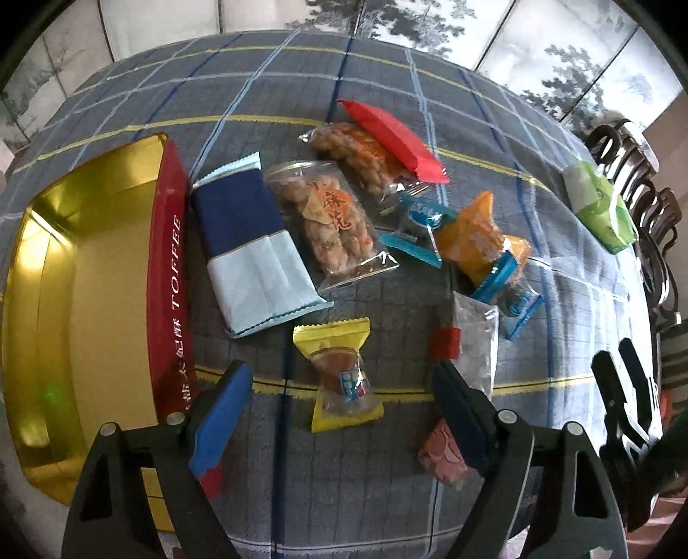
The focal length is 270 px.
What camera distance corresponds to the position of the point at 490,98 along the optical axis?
0.306 metres

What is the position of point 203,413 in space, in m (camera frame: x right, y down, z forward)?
(-0.045, 0.039, 0.070)

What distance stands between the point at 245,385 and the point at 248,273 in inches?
2.55

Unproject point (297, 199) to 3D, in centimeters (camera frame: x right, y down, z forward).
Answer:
(-2.9, -5.9, 16.0)

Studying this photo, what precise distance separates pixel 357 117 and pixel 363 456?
24.6 cm

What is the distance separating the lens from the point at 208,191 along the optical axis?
15.3cm

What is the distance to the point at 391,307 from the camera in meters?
0.162

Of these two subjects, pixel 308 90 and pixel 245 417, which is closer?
pixel 245 417

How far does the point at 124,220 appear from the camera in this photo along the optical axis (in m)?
0.148

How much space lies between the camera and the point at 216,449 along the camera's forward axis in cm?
6.8

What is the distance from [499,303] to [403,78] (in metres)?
0.317

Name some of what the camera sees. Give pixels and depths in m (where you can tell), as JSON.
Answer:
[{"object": "orange packet", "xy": [480, 239], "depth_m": 0.154}, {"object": "blue-and-pale-blue packet", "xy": [254, 250], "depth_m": 0.143}, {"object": "bench", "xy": [387, 495], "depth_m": 0.125}, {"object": "open gold tin", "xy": [99, 301]}, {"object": "yellow-ended candy packet", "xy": [342, 381], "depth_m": 0.129}, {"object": "red packet", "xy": [394, 140], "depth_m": 0.174}]

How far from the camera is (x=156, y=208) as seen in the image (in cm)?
10.9

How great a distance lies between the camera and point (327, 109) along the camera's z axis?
214 millimetres

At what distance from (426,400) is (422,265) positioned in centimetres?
8.8

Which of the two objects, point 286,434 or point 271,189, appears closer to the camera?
point 286,434

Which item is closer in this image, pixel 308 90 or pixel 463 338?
pixel 463 338

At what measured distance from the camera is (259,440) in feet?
0.412
